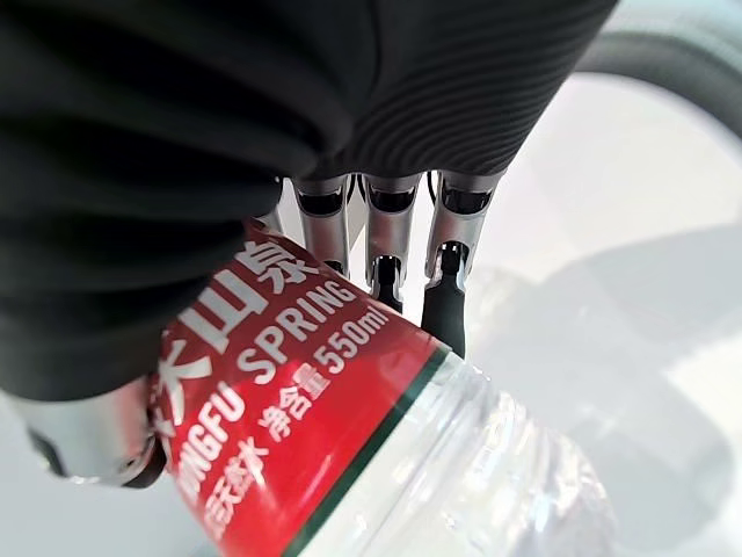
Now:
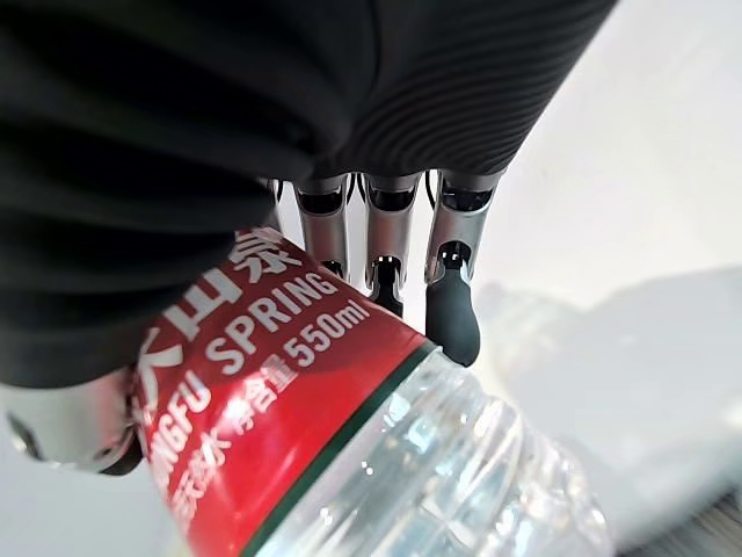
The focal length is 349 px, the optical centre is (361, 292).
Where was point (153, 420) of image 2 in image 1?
moved
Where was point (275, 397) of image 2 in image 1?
moved
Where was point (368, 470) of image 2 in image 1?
moved
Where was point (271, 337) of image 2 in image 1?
moved
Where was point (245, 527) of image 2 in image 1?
moved
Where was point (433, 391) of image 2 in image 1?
moved
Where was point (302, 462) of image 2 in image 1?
moved
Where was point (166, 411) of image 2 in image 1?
moved
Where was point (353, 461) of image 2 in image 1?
moved
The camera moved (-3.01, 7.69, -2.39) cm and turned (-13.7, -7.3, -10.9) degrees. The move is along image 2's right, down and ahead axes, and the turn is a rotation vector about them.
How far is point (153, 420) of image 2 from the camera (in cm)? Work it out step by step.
Same point in image 1: it moved, so can't triangulate
Depth ≈ 7.2 cm
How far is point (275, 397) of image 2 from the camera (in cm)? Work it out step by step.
Same point in image 1: it moved, so can't triangulate
Depth ≈ 7.0 cm
